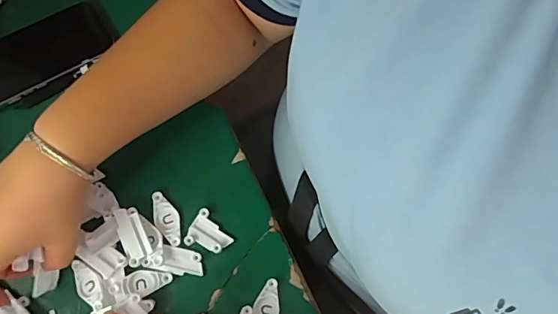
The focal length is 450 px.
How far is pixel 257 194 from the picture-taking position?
0.446 m

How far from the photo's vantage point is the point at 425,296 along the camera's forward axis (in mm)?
257

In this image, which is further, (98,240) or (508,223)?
(98,240)

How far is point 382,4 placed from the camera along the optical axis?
25.1 centimetres

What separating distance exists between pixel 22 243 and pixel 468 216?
0.309 m

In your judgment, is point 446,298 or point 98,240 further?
point 98,240

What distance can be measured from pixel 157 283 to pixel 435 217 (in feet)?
0.889

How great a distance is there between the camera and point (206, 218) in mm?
429

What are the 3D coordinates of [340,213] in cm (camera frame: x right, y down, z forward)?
(4.1, 3.8, 29.9)

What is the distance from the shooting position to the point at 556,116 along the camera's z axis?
205mm

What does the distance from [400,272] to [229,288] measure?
19.8 centimetres

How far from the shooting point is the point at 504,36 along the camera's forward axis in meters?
0.210

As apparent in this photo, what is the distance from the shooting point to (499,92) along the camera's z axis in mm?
216

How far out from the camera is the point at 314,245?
17.41 inches

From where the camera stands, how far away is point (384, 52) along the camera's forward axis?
25.1 centimetres

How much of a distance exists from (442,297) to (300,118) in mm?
147

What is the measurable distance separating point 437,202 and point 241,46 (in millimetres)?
230

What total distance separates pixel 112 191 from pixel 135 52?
0.144 meters

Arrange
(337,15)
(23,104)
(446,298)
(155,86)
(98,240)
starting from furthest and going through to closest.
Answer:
(23,104), (98,240), (155,86), (337,15), (446,298)

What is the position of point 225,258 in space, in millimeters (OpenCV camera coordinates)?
(-51, 95, 423)

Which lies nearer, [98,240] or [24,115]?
[98,240]

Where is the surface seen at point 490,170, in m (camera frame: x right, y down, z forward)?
(0.106, 0.007, 0.224)

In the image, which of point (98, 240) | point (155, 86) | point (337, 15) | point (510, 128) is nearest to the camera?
point (510, 128)
